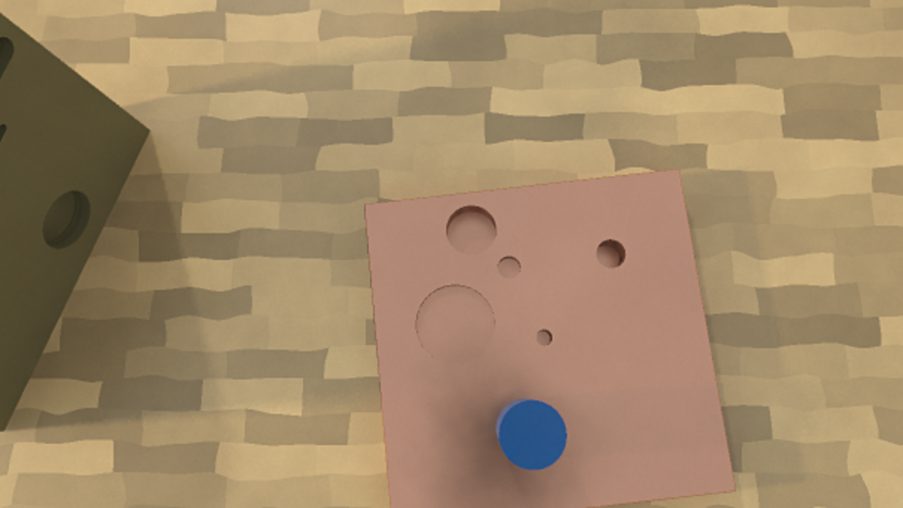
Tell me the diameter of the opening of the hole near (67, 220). 3.2 centimeters
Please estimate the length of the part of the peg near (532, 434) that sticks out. 4.1 centimeters
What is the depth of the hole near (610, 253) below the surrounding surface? 1.5 centimeters
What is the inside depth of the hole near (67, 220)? 1.0 centimeters
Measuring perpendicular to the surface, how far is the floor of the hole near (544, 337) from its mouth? 1.0 centimeters
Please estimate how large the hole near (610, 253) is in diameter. 1.5 centimeters
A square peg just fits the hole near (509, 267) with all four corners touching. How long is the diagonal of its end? 1.2 centimeters
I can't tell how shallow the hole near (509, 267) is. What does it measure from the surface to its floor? 0.6 centimeters
